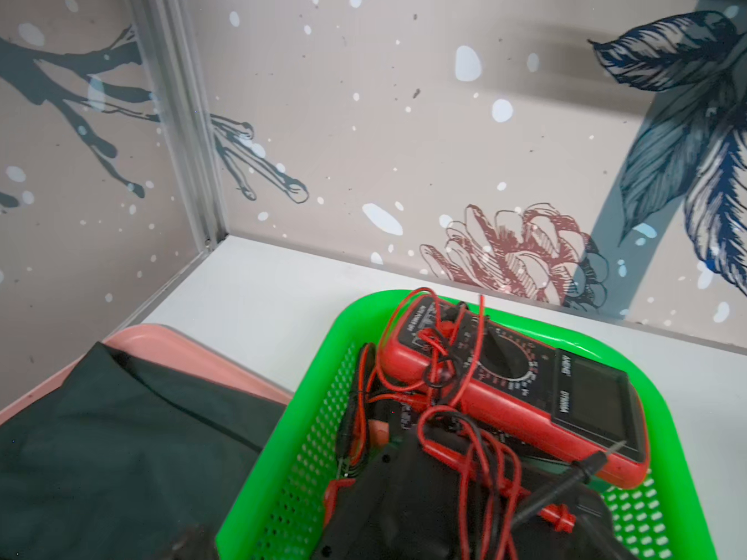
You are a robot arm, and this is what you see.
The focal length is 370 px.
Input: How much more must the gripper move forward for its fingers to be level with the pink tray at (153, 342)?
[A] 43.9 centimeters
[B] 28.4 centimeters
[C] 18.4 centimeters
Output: [B] 28.4 centimeters
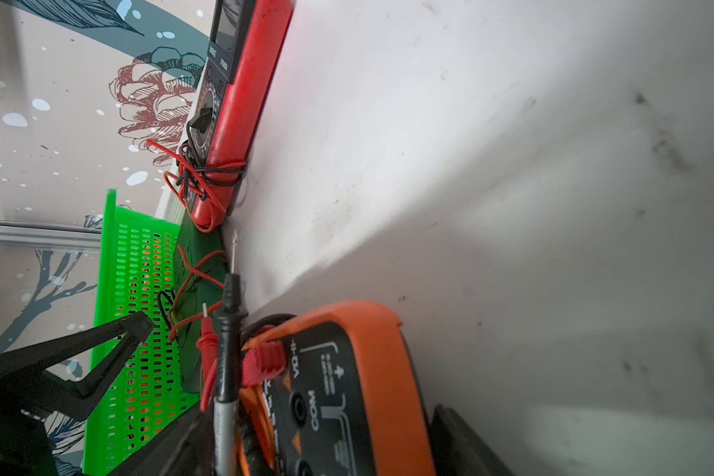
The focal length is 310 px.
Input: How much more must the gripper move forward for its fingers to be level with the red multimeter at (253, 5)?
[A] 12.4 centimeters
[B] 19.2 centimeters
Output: [B] 19.2 centimeters
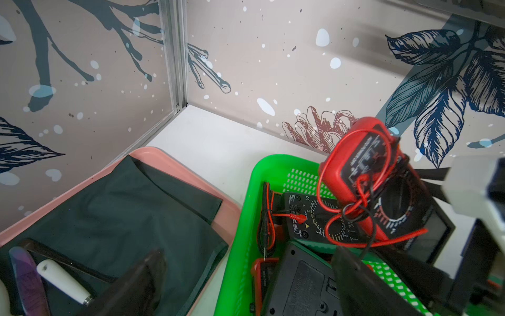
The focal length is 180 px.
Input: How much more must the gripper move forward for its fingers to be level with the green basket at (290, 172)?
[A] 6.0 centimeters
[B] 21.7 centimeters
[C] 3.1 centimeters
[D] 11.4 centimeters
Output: [B] 21.7 centimeters
